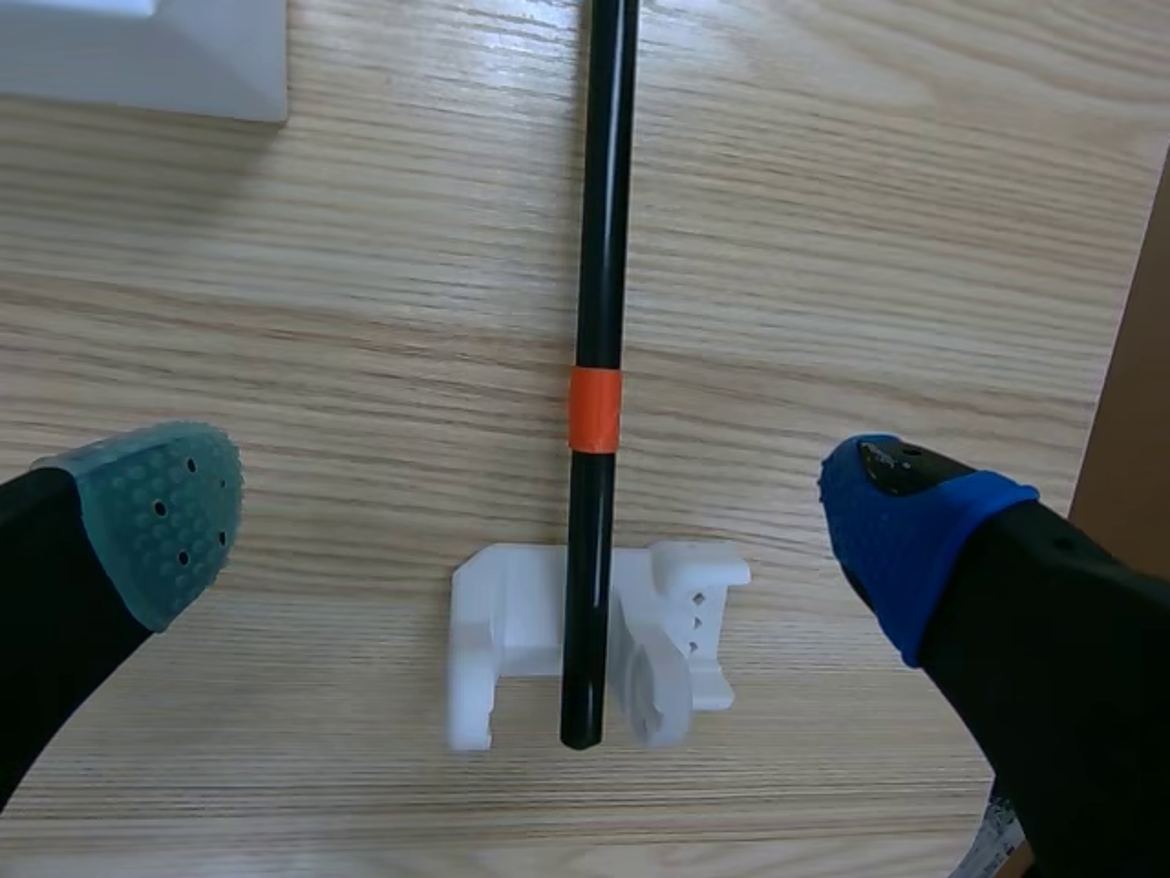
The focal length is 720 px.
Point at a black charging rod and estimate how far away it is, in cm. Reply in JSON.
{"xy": [598, 275], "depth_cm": 17.7}
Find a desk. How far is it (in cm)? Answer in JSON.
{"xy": [273, 275], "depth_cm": 18.5}
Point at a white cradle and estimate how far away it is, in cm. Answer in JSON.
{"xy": [503, 641], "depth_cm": 19.1}
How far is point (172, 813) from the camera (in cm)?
21.4
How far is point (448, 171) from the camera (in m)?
0.187
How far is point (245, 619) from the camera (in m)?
0.205
